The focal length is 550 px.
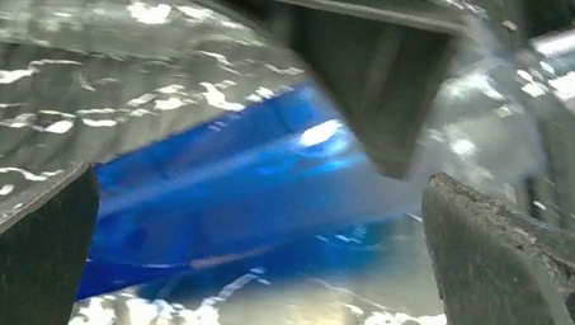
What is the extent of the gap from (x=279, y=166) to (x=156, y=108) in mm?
193

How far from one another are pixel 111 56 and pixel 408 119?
319mm

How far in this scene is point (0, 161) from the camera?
44.6 centimetres

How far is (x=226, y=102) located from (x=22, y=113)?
0.614 feet

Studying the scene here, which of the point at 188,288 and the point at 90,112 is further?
the point at 90,112

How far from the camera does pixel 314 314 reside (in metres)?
0.346

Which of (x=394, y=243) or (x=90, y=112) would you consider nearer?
(x=394, y=243)

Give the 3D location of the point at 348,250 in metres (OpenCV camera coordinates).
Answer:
(0.038, 0.055, 0.354)

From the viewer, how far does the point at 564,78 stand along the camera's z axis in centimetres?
23.4

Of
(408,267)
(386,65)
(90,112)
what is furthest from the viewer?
(90,112)

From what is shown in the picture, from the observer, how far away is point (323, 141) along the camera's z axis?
255 mm

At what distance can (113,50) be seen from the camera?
45.8 cm

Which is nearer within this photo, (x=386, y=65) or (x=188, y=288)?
(x=386, y=65)

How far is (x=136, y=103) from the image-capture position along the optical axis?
43.2cm

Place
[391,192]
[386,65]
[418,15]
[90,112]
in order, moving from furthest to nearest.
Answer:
[90,112] > [391,192] > [386,65] > [418,15]

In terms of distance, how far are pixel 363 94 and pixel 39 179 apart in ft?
1.036

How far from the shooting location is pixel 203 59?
43.1cm

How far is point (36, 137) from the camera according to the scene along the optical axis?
1.462ft

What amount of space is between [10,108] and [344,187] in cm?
33.4

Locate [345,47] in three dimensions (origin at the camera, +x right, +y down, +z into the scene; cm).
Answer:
(2.1, -4.3, 20.1)

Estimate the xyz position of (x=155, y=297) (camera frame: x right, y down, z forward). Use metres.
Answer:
(-0.089, 0.090, 0.374)

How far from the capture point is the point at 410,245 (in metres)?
0.346

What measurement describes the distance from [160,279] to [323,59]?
0.226 metres
